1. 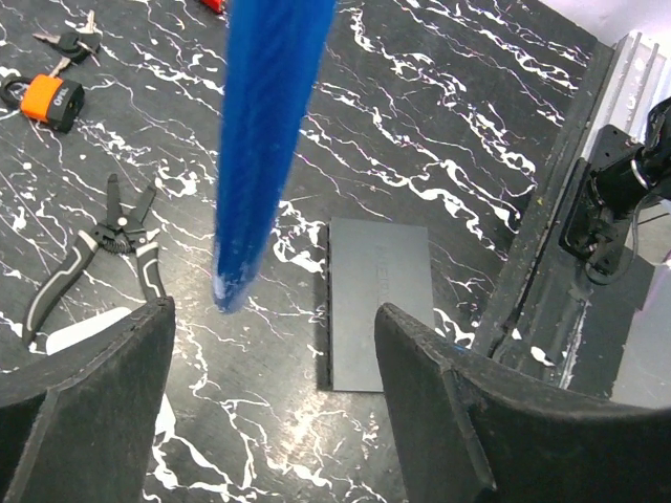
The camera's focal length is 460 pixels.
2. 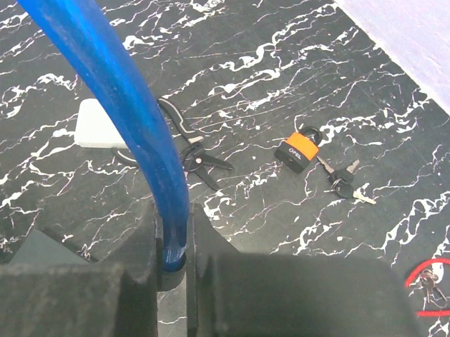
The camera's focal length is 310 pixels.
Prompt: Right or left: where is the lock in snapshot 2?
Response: right

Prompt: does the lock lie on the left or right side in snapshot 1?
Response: left

